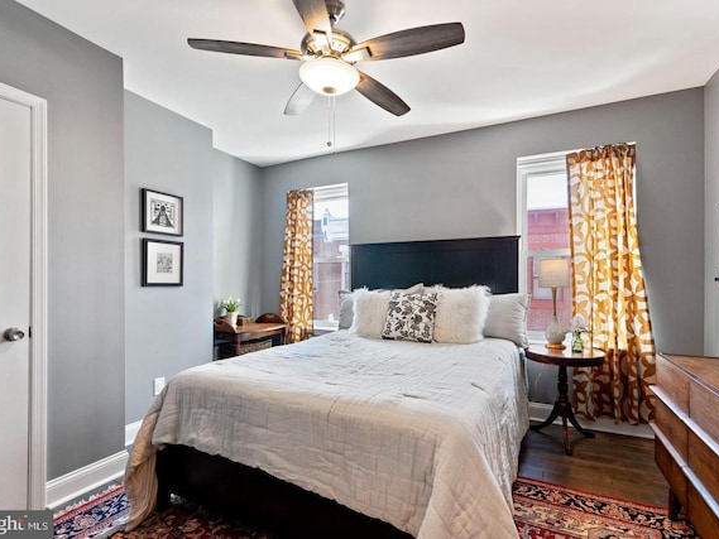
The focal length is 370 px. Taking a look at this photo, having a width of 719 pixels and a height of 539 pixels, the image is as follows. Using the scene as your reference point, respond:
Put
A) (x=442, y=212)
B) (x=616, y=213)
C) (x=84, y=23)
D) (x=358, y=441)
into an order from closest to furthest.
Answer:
(x=358, y=441)
(x=84, y=23)
(x=616, y=213)
(x=442, y=212)

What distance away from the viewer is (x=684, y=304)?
269 centimetres

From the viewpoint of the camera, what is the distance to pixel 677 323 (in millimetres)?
2706

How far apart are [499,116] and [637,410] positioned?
2576 millimetres

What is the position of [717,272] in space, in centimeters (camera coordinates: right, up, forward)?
(243, -2, 246)

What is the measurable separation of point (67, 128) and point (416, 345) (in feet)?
8.25

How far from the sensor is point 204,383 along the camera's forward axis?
6.01 ft

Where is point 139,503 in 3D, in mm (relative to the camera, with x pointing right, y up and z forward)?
(-1089, -1162, 1883)

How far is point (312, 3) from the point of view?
153 centimetres

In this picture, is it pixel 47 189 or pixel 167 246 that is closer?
pixel 47 189

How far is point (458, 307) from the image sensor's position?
2.78m

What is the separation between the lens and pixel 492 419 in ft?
5.05

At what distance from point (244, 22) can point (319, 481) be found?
229 centimetres

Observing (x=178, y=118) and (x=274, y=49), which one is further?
(x=178, y=118)

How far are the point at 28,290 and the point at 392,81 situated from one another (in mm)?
2508

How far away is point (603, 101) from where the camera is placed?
2871mm

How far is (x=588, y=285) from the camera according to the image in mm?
2937

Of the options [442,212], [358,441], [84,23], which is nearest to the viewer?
[358,441]

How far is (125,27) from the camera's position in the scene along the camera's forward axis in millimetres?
2125

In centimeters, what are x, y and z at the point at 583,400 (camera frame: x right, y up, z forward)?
(180, -105, 293)

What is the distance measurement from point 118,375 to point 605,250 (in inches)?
142

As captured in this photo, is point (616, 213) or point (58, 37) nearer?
point (58, 37)

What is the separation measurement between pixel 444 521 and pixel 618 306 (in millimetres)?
2441
